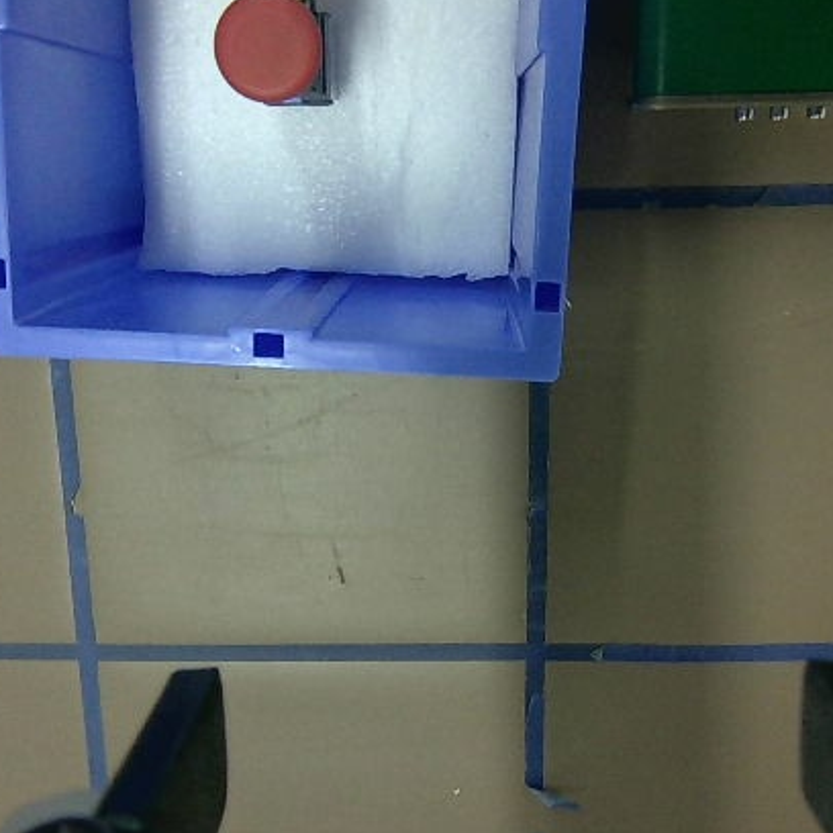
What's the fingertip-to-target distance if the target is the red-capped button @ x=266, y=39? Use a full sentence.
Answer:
The red-capped button @ x=266, y=39 lies roughly 25.0 cm from the fingertips.
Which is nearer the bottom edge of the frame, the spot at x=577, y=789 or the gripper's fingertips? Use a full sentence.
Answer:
The spot at x=577, y=789 is nearer the bottom of the frame than the gripper's fingertips.
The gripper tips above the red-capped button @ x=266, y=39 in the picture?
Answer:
No.
